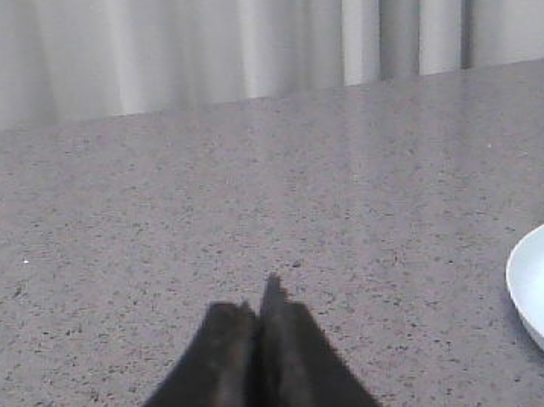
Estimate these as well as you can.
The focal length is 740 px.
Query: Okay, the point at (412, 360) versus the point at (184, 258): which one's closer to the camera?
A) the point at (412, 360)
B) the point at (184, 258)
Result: A
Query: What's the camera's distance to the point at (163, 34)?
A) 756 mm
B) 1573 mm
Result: A
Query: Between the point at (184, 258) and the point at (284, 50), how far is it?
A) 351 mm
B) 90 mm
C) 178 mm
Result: A
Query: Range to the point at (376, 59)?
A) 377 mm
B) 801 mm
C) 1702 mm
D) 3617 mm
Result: B
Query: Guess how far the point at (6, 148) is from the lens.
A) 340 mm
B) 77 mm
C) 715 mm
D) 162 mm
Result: C
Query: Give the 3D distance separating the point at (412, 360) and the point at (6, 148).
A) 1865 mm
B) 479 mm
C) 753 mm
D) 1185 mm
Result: B
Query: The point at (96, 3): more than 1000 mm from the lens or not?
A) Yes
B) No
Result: B
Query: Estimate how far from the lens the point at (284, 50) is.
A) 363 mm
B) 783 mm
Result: B
